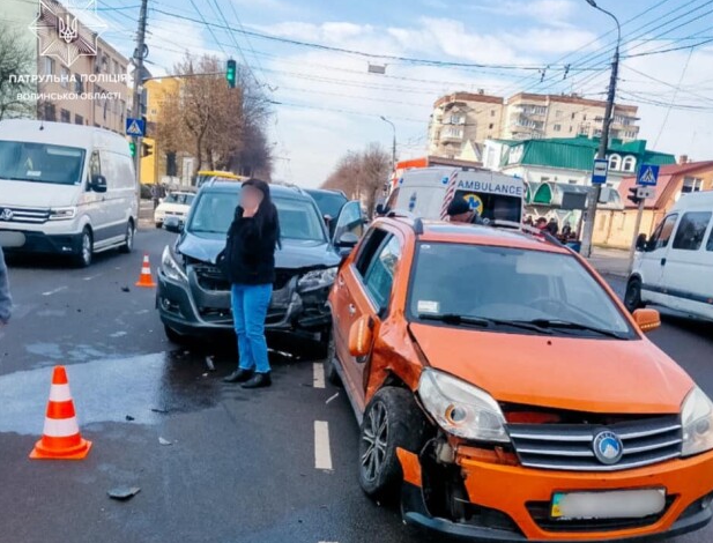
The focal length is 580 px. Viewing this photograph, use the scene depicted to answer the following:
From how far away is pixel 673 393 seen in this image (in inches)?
119

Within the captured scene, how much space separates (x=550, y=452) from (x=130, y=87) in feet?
200

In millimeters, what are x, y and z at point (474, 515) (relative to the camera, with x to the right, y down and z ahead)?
(549, 1139, 2704)

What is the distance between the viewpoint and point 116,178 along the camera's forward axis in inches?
530

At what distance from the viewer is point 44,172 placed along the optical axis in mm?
11025

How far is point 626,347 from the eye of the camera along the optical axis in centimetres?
350

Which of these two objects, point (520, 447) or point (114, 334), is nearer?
point (520, 447)

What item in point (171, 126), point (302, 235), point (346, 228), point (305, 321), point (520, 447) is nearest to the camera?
point (520, 447)

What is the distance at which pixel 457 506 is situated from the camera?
8.94ft

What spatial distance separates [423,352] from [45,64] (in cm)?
4435

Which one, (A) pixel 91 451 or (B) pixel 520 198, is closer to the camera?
(A) pixel 91 451

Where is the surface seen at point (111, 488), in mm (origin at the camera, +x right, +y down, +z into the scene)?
(-1460, 1292, 3471)

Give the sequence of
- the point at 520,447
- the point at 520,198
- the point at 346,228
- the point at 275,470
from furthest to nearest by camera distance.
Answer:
the point at 520,198 > the point at 346,228 > the point at 275,470 > the point at 520,447

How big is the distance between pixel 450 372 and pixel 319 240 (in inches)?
187

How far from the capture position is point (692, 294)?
9.71 meters

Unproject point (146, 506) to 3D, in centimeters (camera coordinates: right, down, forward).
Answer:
(-119, 133, 330)

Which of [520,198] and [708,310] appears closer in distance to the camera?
[708,310]

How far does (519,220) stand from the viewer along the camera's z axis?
561 inches

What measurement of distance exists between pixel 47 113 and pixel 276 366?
36839mm

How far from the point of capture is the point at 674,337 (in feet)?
32.2

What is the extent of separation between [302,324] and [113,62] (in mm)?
56943

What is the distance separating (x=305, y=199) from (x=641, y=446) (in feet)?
19.9

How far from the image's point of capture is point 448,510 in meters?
2.77
